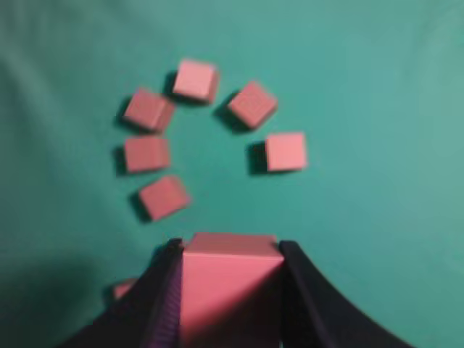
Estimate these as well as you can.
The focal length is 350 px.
1. check: width of the cube at (x=254, y=104) < 0.05 metres?
A) Yes
B) No
A) Yes
2. What's the distance from my viewpoint to the cube at (x=254, y=104)?
A) 0.15 metres
B) 0.31 metres
B) 0.31 metres
